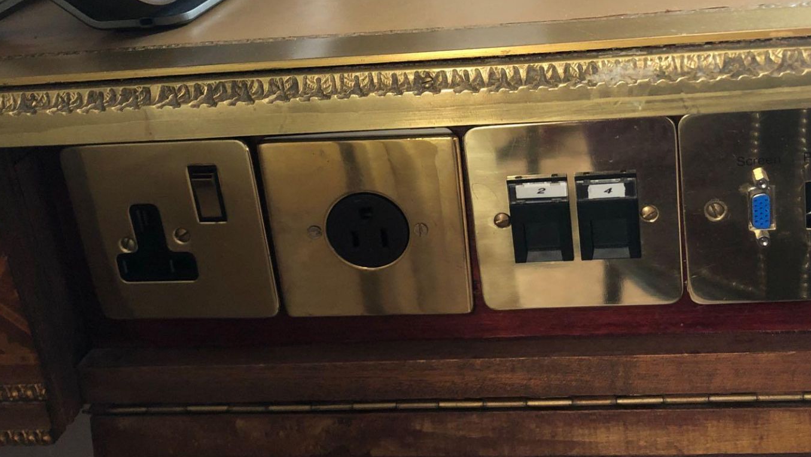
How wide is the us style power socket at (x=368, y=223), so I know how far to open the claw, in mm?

Best guess: 92 millimeters.

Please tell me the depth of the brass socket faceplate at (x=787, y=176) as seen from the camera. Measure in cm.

The brass socket faceplate at (x=787, y=176) sits about 43.3 centimeters away.

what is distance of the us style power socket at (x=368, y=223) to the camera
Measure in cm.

Roughly 45.3 centimeters from the viewpoint.

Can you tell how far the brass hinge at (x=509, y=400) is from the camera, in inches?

It's about 18.8 inches away.

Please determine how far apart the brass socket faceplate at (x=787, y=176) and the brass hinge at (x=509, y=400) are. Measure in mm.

~154 millimeters

